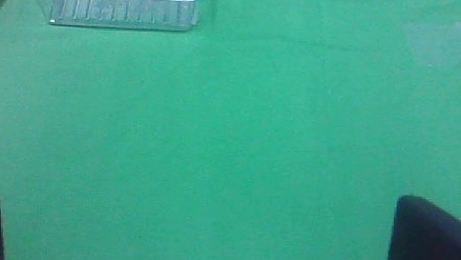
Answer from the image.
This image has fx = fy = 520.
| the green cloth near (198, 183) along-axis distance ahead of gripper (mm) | 214 |
